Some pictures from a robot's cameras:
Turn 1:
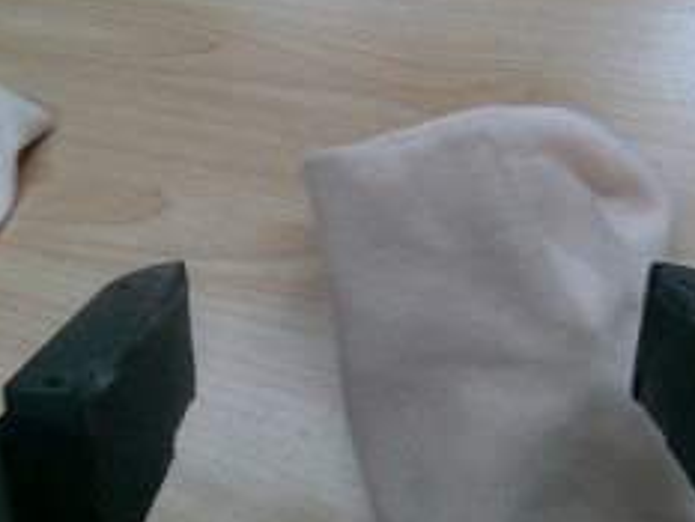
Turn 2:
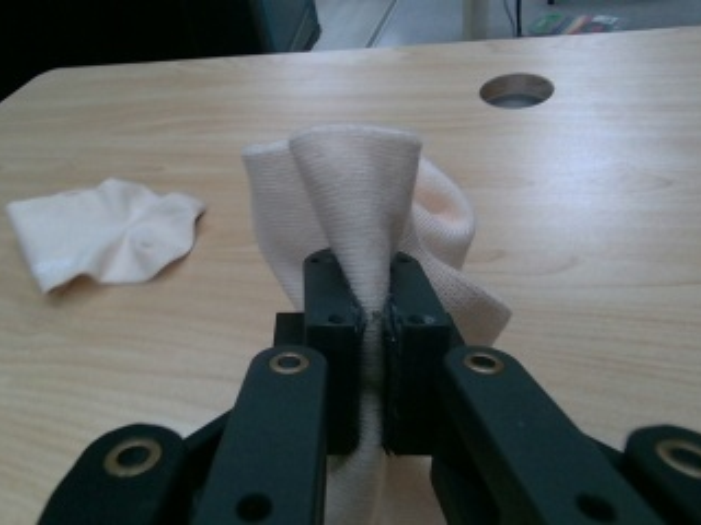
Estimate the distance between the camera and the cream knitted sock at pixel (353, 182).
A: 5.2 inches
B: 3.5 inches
B
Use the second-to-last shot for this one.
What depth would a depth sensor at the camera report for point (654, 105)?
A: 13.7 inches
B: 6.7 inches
B
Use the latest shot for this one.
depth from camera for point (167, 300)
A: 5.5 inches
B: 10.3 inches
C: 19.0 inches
B
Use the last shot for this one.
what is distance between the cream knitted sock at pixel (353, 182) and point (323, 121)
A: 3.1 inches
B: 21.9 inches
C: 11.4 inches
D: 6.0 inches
C
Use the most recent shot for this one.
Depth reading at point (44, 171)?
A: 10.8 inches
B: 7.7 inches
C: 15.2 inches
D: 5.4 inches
C
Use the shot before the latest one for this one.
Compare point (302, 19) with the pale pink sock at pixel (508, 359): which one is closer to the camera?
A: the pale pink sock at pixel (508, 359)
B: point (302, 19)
A
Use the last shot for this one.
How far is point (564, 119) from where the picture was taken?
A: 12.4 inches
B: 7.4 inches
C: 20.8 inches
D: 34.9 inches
A
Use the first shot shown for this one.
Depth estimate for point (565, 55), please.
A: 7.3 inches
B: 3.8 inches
A
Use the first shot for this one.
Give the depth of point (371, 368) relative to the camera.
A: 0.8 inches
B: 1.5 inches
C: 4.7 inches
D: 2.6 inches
C
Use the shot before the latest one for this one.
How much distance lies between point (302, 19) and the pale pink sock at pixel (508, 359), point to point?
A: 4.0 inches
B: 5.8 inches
B
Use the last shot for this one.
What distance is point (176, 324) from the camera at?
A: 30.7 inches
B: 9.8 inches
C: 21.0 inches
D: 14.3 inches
B
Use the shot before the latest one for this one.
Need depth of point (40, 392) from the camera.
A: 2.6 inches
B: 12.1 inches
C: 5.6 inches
A
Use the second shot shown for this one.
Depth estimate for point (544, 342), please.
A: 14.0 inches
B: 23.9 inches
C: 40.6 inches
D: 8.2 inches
D
